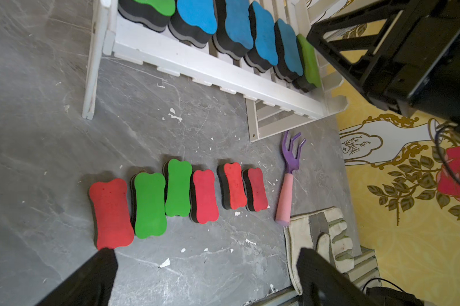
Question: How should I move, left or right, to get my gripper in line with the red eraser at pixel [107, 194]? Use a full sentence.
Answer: Measured against the claw, the red eraser at pixel [107, 194] lies left.

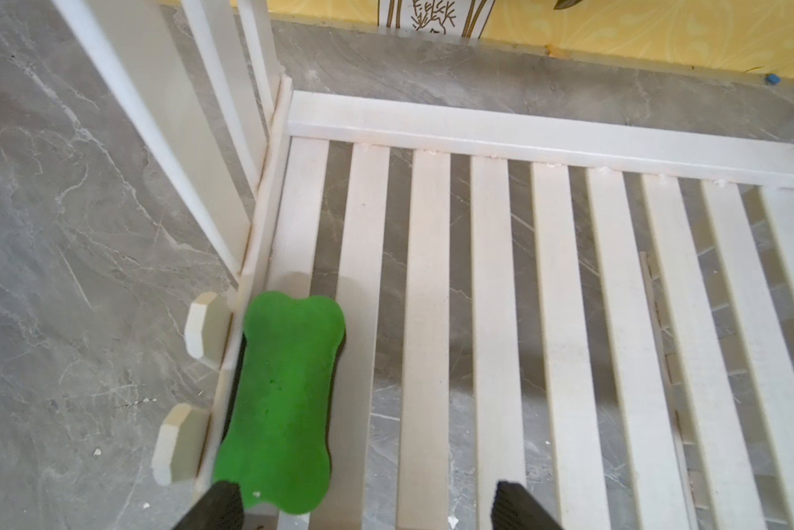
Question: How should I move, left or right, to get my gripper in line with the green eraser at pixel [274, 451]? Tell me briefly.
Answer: Measured against the claw, the green eraser lies left.

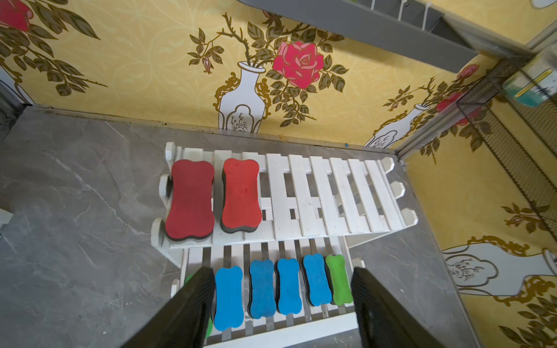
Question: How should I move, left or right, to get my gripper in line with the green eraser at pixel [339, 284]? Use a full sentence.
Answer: Measured against the claw, the green eraser at pixel [339, 284] lies right.

